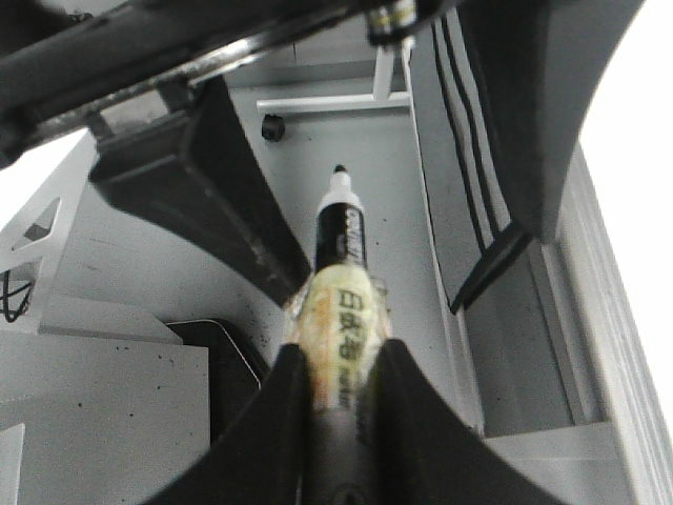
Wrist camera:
Measured from the camera, the farther of pixel (x=258, y=398) and pixel (x=645, y=253) is pixel (x=645, y=253).
For pixel (x=582, y=415) versus pixel (x=135, y=347), the deeper object is pixel (x=135, y=347).
The Euclidean distance from pixel (x=582, y=415) to pixel (x=122, y=248) measures one hundred two centimetres.
